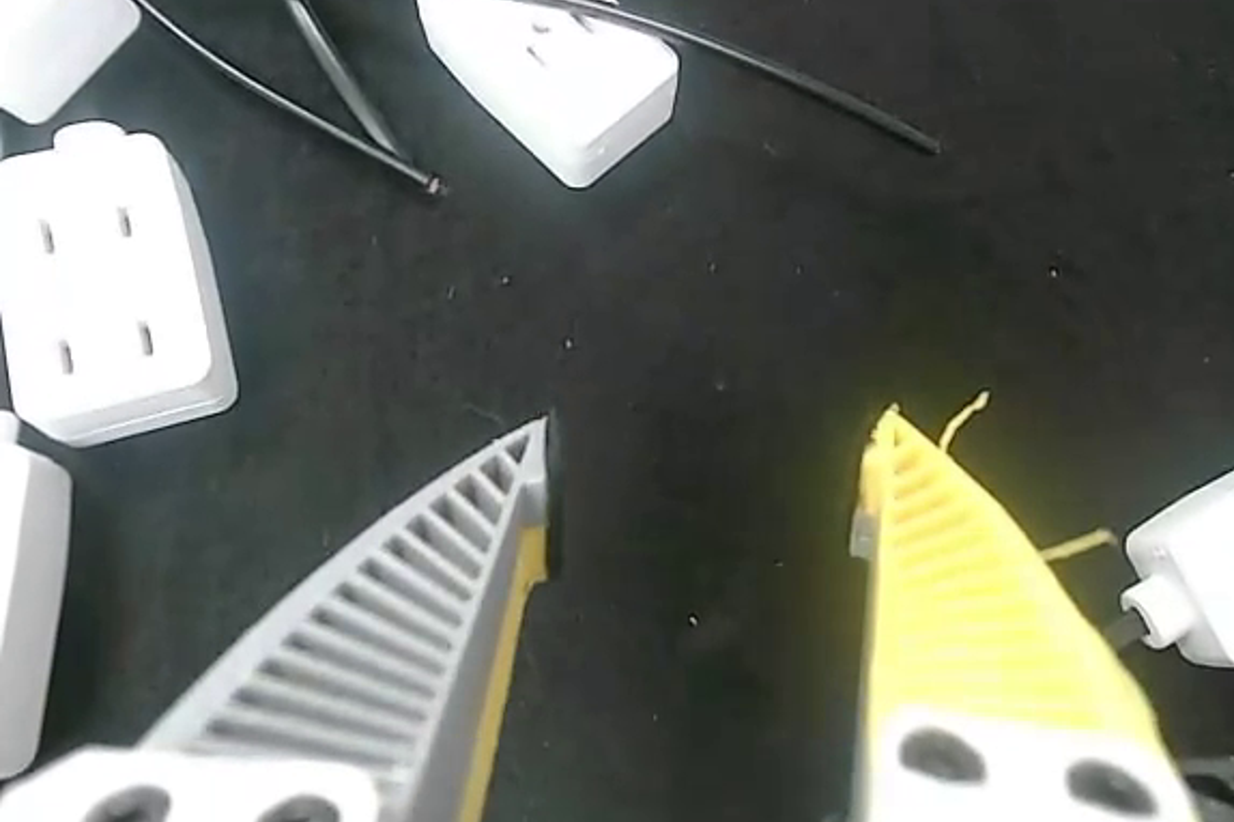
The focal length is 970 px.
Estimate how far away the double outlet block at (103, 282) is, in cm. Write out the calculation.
Actual size: about 5.6 cm
Opposite edges: (72, 126), (133, 432)
Size in the image = sqrt((133 - 72)^2 + (432 - 126)^2) = 312 px
Distance = focal length * actual size / size in the image = 970 * 5.6 / 312 = 17.4 cm
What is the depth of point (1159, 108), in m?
0.224
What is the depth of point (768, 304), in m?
0.195
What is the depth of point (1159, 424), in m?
0.199
